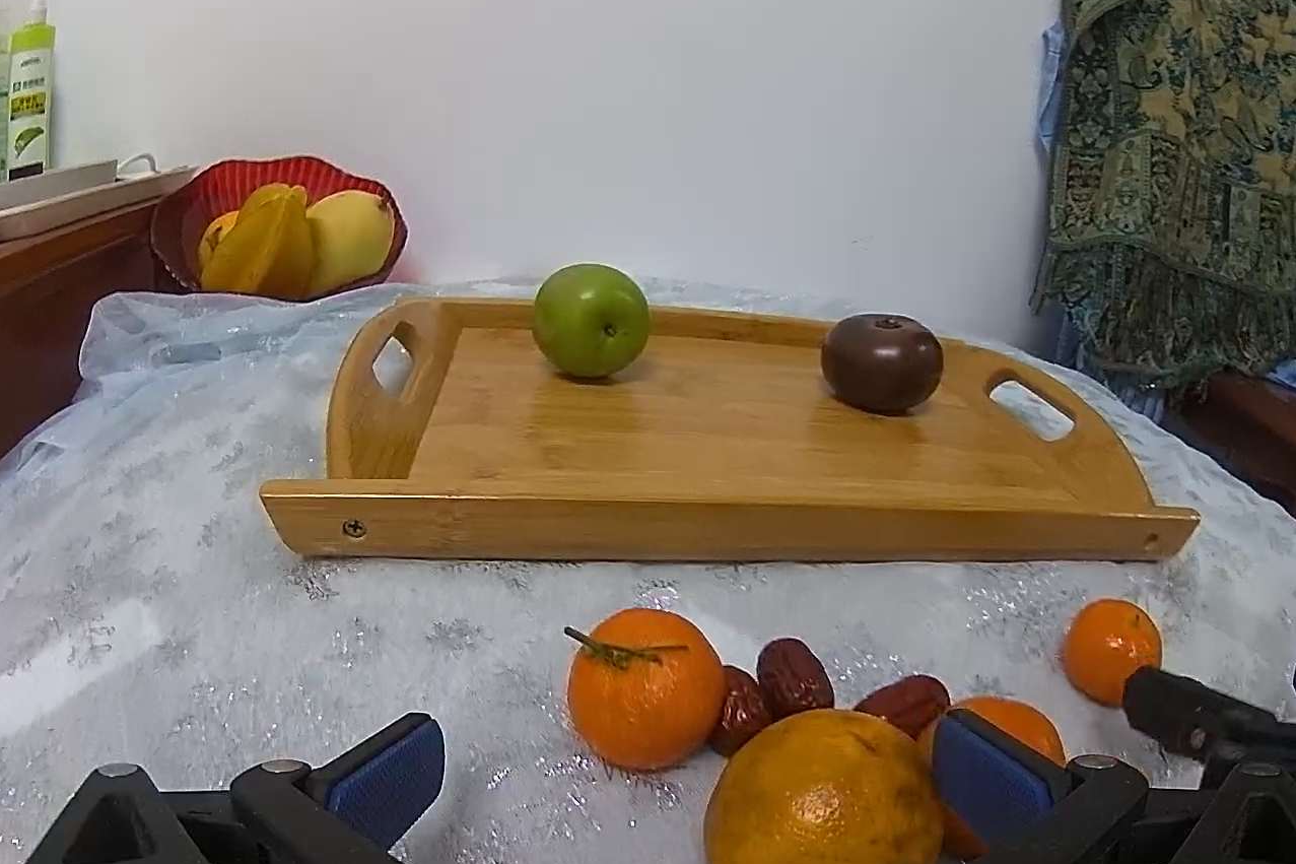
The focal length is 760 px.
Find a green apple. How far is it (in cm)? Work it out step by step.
Position in the image: (592, 319)
Edges: (532, 321), (652, 321)
Size in pixels = 652 - 532 = 120 px
Physical size ≈ 6.0 cm
Distance from the camera = focal length · physical size / size in pixels = 760 · 6.0 / 120 = 38.0 cm
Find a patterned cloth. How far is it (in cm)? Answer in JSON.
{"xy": [1206, 139], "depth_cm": 67.5}
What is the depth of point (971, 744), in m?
0.12
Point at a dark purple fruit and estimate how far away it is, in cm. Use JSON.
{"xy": [881, 364], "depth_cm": 38.0}
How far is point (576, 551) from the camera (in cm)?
25.2
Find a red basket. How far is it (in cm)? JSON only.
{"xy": [277, 225], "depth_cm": 43.8}
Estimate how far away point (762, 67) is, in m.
0.67
